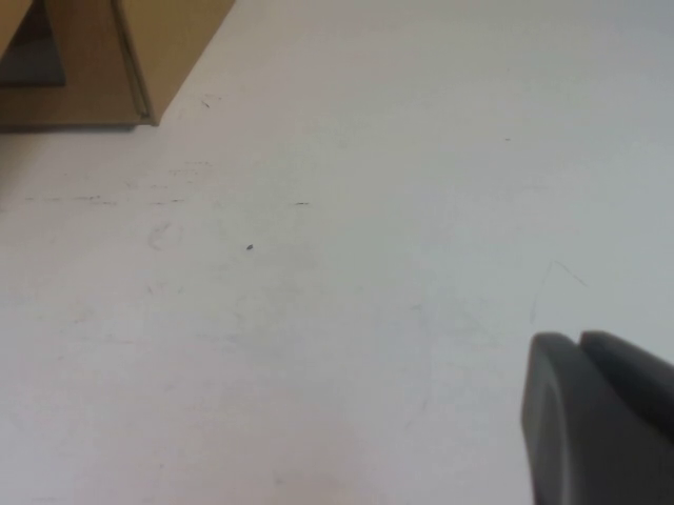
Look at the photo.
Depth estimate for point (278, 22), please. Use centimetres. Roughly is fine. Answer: About 62 cm.
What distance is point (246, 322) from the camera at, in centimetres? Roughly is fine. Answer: About 31 cm.
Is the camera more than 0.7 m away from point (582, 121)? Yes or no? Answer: No.
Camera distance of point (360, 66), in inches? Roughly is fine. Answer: About 21 in.
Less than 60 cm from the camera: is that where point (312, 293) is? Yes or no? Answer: Yes.
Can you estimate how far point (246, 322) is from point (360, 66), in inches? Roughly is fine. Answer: About 12 in.
